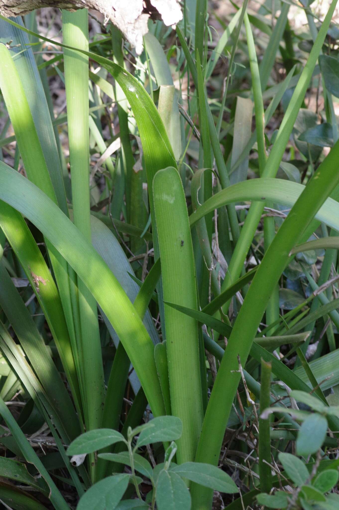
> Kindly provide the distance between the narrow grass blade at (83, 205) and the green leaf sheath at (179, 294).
17.9 cm.
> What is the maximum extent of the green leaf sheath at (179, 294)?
28.5 cm.
